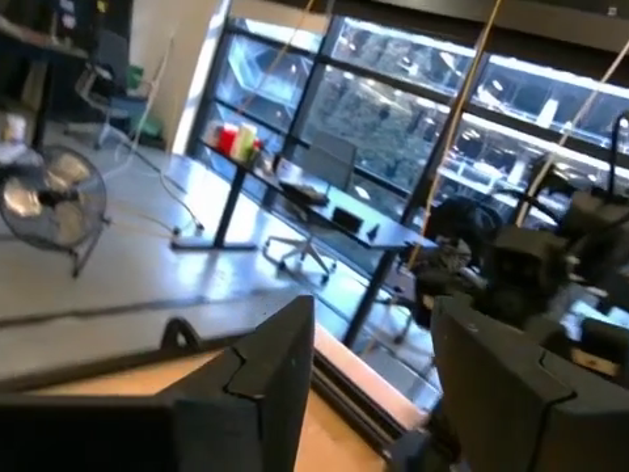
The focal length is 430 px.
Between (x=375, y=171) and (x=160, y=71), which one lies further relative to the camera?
(x=160, y=71)

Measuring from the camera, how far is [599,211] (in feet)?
1.213

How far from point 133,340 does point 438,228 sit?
81.24 inches

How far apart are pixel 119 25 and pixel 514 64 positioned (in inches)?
133.98

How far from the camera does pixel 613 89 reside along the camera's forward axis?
8.717 ft

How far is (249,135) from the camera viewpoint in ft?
8.599

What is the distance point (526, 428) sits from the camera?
62 millimetres

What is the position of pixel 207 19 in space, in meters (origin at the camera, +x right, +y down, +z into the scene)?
(-1.120, -2.285, 4.518)

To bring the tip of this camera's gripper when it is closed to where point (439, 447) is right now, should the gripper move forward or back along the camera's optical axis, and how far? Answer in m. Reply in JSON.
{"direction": "forward", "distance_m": 0.479}

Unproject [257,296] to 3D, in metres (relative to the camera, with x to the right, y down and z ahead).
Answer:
(-0.367, 0.397, 2.780)

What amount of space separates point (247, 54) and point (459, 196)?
9.026 ft

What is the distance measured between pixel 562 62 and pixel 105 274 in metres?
3.149

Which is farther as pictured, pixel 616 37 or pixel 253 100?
pixel 253 100

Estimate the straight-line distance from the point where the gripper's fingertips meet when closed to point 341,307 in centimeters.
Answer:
306.3

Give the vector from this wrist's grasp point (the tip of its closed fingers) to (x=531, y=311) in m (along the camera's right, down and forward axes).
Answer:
(0.174, 0.045, 0.251)

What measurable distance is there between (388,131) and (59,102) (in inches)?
113.91

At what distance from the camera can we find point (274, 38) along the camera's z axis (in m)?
4.311

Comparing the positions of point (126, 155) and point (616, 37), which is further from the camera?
point (126, 155)

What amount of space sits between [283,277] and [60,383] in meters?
2.673

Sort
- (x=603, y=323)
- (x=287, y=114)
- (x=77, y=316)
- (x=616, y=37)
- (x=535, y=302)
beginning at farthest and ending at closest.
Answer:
(x=287, y=114), (x=616, y=37), (x=77, y=316), (x=535, y=302), (x=603, y=323)

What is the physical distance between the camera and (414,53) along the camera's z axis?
3486 mm

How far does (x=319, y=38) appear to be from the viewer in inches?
158.18

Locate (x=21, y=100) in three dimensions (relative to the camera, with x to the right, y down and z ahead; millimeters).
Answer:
(-2465, -1143, 3663)

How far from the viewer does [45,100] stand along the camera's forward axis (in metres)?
3.185

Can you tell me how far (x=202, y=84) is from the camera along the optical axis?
474.2 centimetres

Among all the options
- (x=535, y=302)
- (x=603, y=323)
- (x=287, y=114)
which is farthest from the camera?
(x=287, y=114)

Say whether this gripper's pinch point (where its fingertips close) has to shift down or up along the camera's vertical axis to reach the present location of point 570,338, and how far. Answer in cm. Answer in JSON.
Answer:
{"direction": "down", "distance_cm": 6.3}
